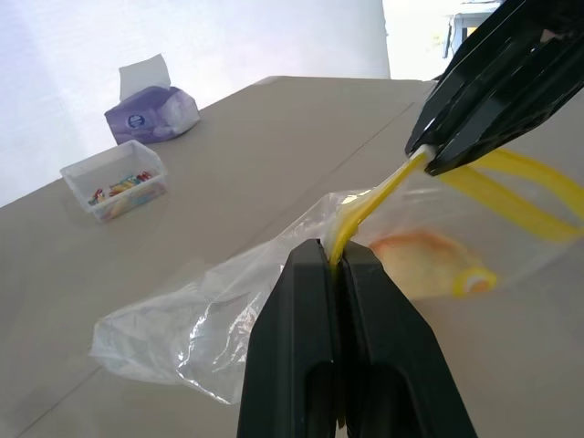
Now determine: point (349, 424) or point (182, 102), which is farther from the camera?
point (182, 102)

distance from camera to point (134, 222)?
40.2 centimetres

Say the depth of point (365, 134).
44.7 centimetres

